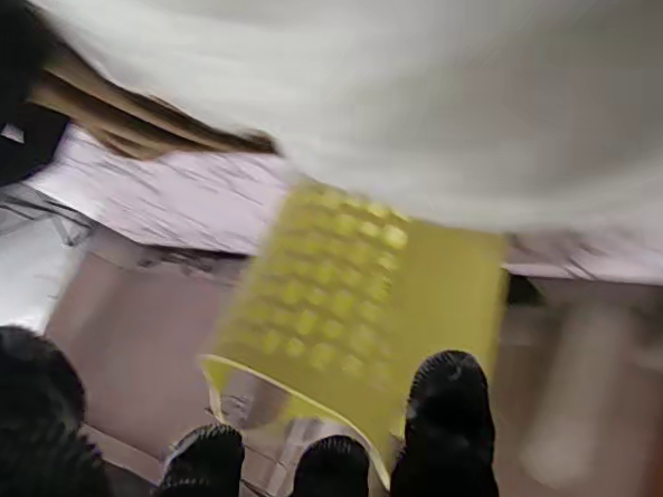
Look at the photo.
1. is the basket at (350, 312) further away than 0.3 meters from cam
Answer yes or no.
yes
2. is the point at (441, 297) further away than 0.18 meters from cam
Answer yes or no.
yes
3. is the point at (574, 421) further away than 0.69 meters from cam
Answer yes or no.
no
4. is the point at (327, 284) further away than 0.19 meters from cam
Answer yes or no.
yes
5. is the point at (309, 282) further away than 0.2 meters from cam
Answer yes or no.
yes
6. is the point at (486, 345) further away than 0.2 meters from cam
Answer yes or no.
yes
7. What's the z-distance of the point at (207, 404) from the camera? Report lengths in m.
0.77 meters
